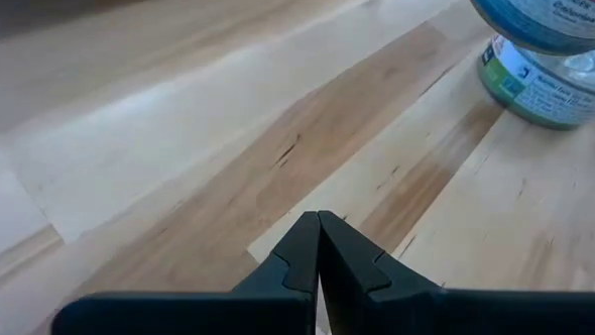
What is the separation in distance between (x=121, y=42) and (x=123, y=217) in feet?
0.351

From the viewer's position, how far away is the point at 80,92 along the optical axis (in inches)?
6.09

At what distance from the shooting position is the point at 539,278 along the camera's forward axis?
15.0cm

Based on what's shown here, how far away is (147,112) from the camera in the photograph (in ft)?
0.513

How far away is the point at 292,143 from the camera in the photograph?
164 mm

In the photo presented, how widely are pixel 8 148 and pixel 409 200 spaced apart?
0.585ft

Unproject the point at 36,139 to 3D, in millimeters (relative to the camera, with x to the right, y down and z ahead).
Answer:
(-112, -12, 136)

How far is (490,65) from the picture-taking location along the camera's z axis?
0.723ft

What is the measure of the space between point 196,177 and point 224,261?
0.040 metres

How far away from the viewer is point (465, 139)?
7.54 inches

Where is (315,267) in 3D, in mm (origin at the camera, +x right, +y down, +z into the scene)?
(4, 21, 67)

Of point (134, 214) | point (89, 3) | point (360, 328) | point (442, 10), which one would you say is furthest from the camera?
point (442, 10)

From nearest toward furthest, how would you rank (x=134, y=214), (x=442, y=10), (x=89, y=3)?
1. (x=134, y=214)
2. (x=89, y=3)
3. (x=442, y=10)

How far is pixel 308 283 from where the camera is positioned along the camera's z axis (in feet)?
0.198

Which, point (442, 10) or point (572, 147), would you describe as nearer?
point (572, 147)

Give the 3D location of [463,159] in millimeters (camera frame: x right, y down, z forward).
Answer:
(92, -4, 182)

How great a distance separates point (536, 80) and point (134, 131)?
227 mm

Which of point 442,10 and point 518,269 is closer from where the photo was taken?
point 518,269

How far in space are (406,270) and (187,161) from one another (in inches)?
4.32

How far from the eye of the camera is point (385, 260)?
0.230ft

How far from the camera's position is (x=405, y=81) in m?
0.211

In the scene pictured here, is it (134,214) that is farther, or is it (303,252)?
(134,214)

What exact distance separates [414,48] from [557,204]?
13.2cm
